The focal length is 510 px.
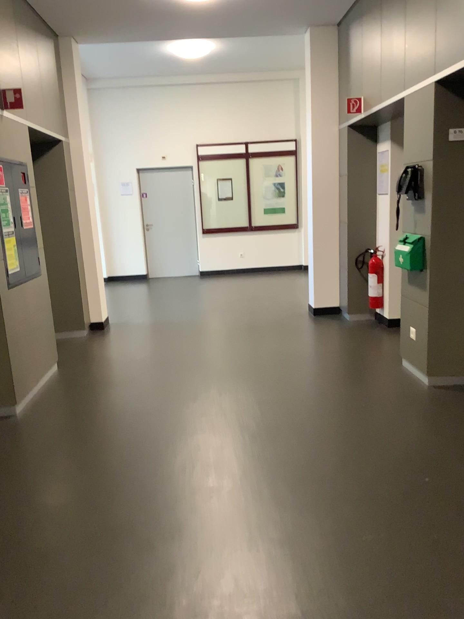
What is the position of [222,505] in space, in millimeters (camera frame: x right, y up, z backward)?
(-50, -936, -2436)

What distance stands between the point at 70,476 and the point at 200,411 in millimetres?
1018

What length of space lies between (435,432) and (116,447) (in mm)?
1889

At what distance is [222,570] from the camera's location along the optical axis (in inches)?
79.4

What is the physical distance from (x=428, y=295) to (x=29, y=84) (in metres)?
3.60

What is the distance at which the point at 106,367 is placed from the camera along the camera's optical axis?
14.9 ft

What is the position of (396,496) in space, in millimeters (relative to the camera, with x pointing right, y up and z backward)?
(778, -894, -2447)

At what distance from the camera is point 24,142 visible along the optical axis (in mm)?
3904

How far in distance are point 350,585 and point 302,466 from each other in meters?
0.85

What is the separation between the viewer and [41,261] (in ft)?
13.7

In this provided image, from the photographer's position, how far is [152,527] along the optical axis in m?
2.30

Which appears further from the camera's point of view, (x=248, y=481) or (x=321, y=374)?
(x=321, y=374)

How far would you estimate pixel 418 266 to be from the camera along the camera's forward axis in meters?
3.66

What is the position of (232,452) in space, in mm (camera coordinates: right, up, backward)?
(-5, -823, -2930)

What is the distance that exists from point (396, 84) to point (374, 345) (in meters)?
2.28

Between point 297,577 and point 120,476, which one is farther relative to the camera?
point 120,476

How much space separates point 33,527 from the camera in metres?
2.35

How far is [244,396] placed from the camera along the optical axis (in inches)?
148

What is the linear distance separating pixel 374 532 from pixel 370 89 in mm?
3630

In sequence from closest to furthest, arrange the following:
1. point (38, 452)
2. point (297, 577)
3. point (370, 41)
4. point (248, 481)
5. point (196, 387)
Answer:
point (297, 577) → point (248, 481) → point (38, 452) → point (196, 387) → point (370, 41)

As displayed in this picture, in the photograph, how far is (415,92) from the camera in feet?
11.6

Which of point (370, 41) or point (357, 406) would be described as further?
point (370, 41)

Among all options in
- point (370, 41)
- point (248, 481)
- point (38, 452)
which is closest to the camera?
point (248, 481)
